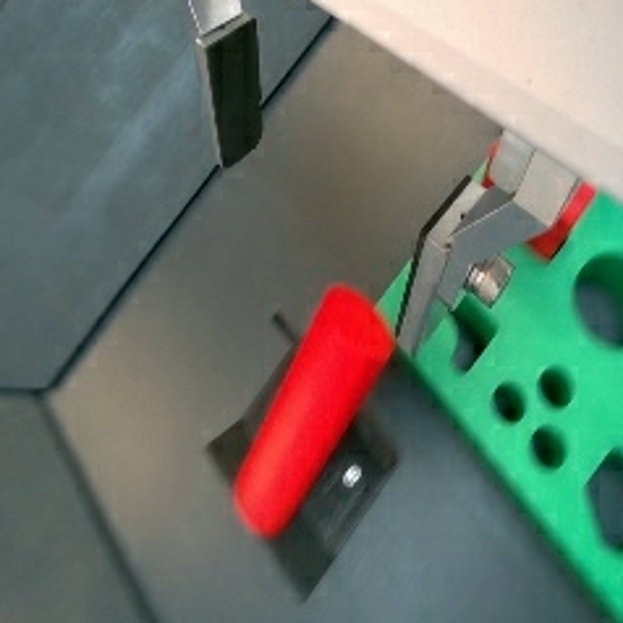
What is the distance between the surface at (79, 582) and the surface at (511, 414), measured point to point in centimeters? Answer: 37.3 centimetres.
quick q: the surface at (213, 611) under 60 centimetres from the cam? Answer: Yes.
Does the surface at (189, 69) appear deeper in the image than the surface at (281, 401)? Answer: Yes.
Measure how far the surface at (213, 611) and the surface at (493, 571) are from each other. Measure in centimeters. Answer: 22.9 centimetres.
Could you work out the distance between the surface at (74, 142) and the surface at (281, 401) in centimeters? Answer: 28.9 centimetres.
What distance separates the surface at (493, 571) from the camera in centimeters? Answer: 31.4 centimetres.
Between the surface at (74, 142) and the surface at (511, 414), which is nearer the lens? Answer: The surface at (511, 414).
